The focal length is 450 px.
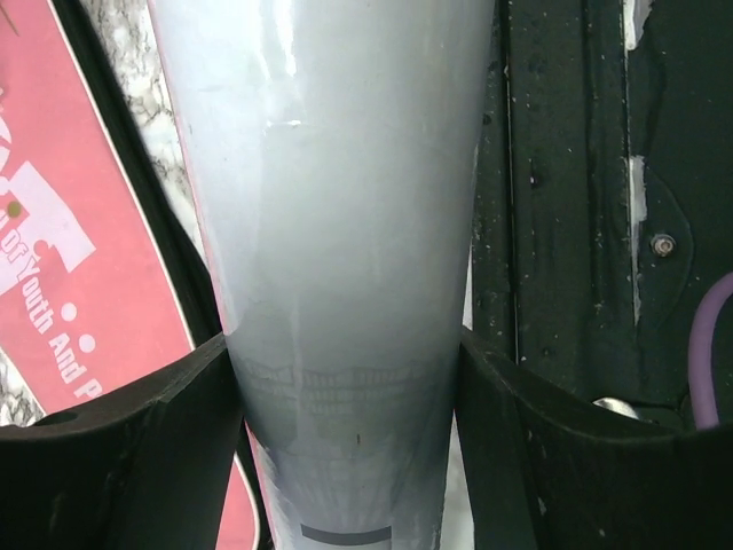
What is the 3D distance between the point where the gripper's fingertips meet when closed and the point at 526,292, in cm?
14.6

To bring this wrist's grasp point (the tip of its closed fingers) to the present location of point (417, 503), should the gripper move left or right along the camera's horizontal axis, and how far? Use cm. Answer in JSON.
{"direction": "right", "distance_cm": 2.0}

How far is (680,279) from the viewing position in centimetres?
23.6

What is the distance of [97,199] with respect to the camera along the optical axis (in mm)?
293

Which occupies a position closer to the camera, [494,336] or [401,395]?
[401,395]

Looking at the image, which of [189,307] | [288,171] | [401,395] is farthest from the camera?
[189,307]

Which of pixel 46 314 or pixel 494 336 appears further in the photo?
pixel 46 314

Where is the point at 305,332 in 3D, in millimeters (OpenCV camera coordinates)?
(-13, 11, 91)

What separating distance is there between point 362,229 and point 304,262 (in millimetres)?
13

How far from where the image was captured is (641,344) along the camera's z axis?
241 millimetres

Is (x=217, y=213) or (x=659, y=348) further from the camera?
(x=659, y=348)

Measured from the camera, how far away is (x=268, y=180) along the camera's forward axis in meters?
0.08

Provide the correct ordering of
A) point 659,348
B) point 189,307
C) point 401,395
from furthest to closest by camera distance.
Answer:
point 189,307, point 659,348, point 401,395

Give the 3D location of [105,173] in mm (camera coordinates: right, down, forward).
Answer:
(-173, -70, 292)

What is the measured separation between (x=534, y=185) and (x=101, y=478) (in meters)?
0.25

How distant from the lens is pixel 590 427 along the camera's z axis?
2.70 inches

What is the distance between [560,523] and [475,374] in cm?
4.6

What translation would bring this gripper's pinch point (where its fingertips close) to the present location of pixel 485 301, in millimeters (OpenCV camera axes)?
(74, -6, 113)

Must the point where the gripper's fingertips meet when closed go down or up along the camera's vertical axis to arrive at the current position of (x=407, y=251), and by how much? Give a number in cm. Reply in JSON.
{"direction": "up", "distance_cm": 2.4}

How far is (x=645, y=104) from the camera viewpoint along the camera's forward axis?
0.24 metres

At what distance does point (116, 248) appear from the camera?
289mm

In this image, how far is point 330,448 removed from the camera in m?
0.10

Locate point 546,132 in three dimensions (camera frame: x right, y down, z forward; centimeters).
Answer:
(10.1, -8.5, 25.5)

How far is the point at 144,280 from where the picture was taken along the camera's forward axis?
0.28 meters

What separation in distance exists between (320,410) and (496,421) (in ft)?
0.12

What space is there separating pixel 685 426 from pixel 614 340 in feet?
0.18

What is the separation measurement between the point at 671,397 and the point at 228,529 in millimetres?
262
